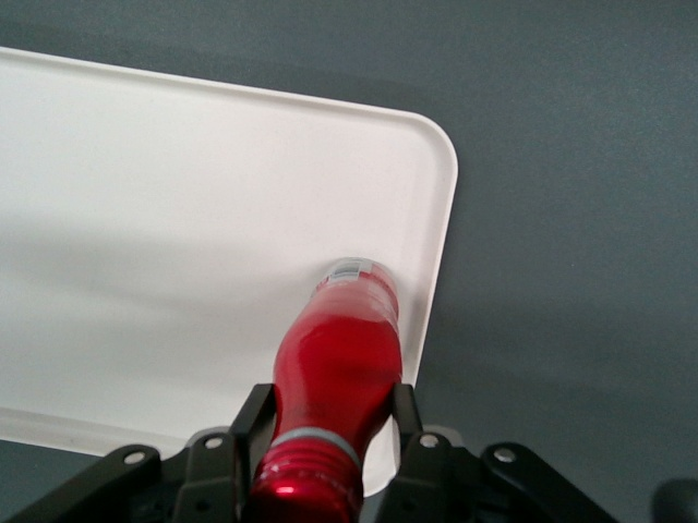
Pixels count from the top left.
The distance between the lens and the small slim red coke bottle at pixel (340, 361) is 14cm.
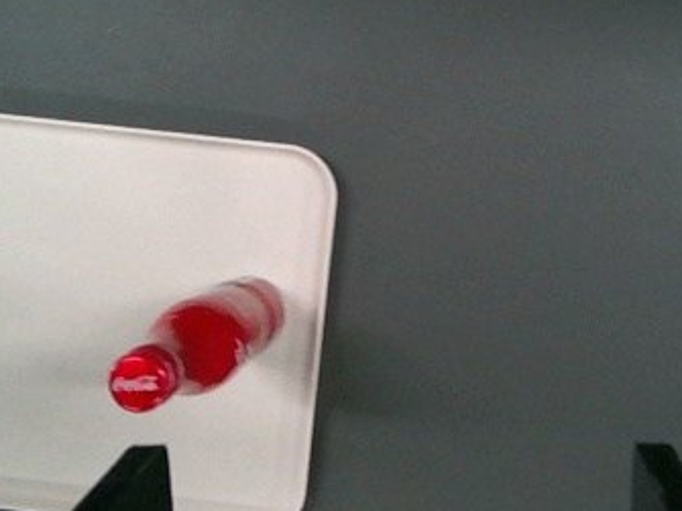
The distance between the lens and the point at (163, 206) is 56cm.
